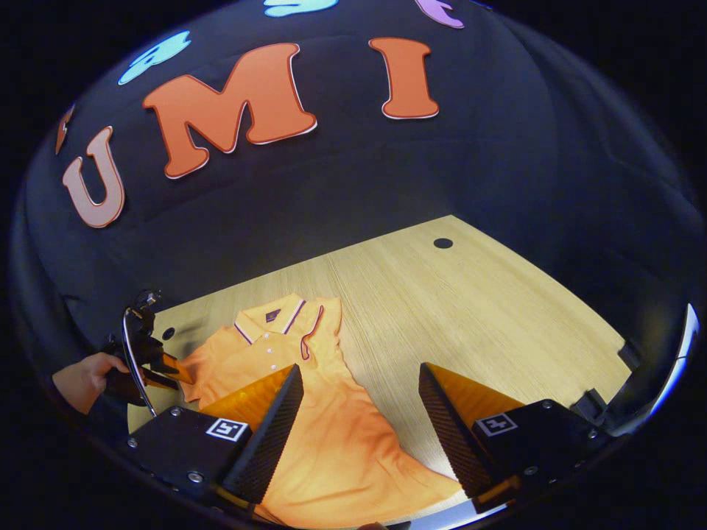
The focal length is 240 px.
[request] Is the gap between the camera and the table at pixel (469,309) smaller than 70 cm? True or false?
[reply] true
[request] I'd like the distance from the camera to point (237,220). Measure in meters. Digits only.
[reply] 0.503
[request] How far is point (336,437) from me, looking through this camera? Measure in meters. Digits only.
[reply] 0.240
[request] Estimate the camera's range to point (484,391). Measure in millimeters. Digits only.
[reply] 90
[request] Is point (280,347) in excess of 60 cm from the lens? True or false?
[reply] false
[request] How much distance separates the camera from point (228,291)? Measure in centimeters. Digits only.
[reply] 60.2
